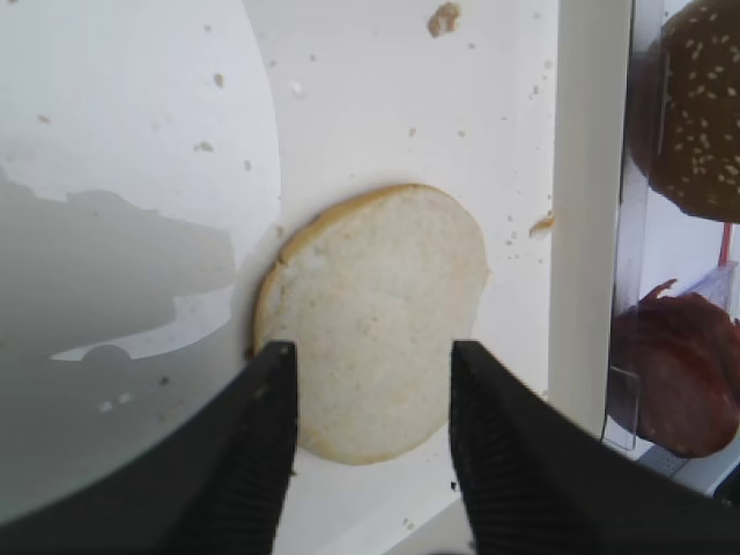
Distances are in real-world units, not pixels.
How much is the distance from point (x=683, y=304) to point (x=308, y=309)? -> about 18.6 centimeters
Tell me the distance from the viewpoint to point (x=546, y=363). -> about 26.0 centimeters
For this photo, is point (x=119, y=183) or point (x=683, y=304) closer to the camera? -> point (x=119, y=183)
What's the z-distance of point (x=160, y=409) from the camera? -> about 14.6 centimeters
How far does point (x=178, y=257) lie from the point of view of this shot? -> about 14.0 centimeters
Range to point (x=308, y=309)? -> about 15.7 centimeters
So how far away from us is point (x=305, y=104) in this picture? -> about 15.4 centimeters
Can you measure point (x=119, y=183) to point (x=305, y=104)? -> about 5.2 centimeters
